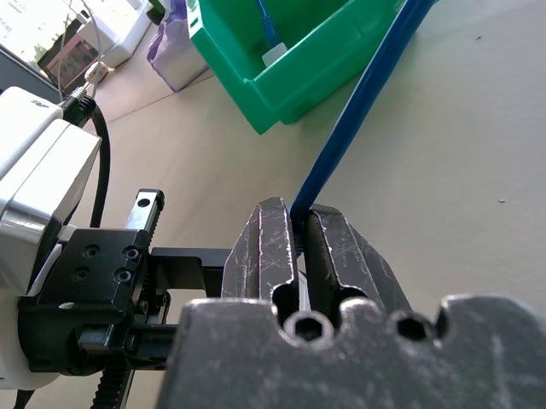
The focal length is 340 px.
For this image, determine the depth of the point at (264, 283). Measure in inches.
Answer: 2.5
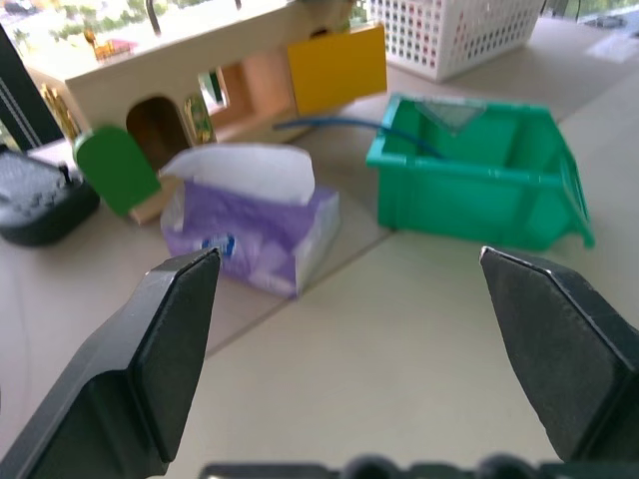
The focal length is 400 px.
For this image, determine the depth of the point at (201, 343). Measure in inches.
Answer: 3.4
